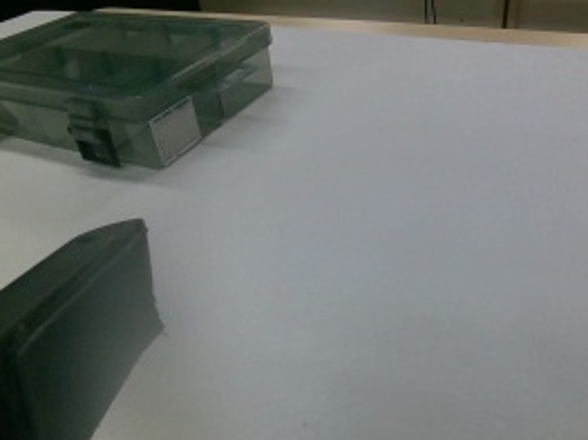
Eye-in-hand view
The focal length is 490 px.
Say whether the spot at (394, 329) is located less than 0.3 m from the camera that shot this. Yep.
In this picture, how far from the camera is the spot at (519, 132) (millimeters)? 268
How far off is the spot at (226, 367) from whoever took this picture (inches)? 6.9
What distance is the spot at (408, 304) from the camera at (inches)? 7.2
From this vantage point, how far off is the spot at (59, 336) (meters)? 0.068
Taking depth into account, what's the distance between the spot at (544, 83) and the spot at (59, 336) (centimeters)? 33.6
